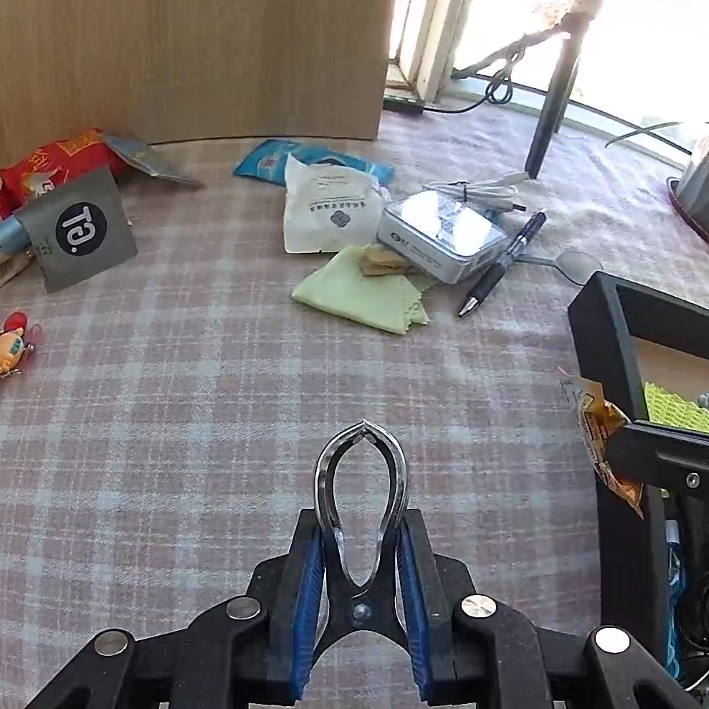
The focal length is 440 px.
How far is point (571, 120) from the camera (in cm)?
47.9
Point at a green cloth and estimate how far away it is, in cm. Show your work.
Position in the image: (387, 304)
Edges: (317, 270), (422, 305)
Span in pixels = √((422 - 317)² + (305 - 270)²) = 111 px
Physical span ≈ 7.6 cm
Distance from the camera = focal length × physical span / span in pixels = 440 × 7.6 / 111 = 30.1 cm
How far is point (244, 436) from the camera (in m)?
0.239
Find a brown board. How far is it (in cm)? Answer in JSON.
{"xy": [152, 55], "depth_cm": 28.4}
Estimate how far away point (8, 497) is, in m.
0.200
